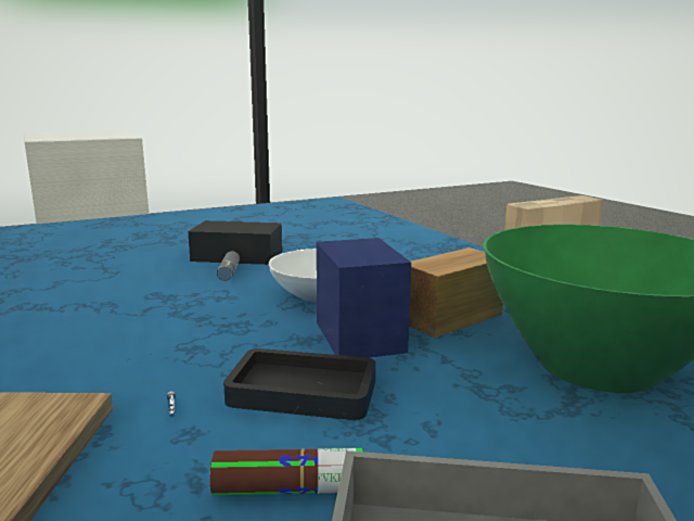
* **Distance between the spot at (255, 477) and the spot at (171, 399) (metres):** 0.098
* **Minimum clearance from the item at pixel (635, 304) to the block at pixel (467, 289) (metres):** 0.022
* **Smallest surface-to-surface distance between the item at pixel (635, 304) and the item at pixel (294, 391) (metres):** 0.086
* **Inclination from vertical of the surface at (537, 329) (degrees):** 30
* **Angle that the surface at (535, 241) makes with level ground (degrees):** 72
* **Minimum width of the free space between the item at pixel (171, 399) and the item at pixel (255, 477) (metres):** 0.059
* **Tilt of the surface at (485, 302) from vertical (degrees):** 0
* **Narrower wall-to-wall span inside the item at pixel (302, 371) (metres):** 0.040
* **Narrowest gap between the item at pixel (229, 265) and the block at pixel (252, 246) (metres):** 0.004
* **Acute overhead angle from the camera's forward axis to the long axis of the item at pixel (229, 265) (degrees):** 3
